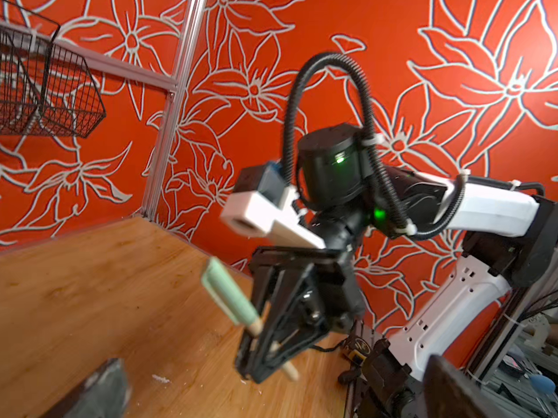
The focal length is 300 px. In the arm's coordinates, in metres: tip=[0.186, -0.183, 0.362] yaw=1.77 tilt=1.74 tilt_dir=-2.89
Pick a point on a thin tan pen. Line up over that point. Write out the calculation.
Thin tan pen: pixel (254, 324)
Spot straight below the gripper: below the image
Error right in the image ≈ 0.012 m
Error up in the image ≈ 0.117 m
Image right, in the arm's axes = (cos(yaw), sin(yaw)) = (cos(1.77), sin(1.77)) = (-0.198, 0.980)
Image up, in the arm's axes = (-sin(yaw), cos(yaw)) = (-0.980, -0.198)
Move = error right * image right + error up * image up = 0.012 * (-0.198, 0.980) + 0.117 * (-0.980, -0.198) = (-0.117, -0.011) m
New position = tip + move = (0.186, -0.183) + (-0.117, -0.011) = (0.069, -0.194) m
Length of the move = sqrt((-0.117)^2 + (-0.011)^2) = 0.118 m
Lined up to begin with (within 0.02 m)? 0.118 >= 0.02, so no
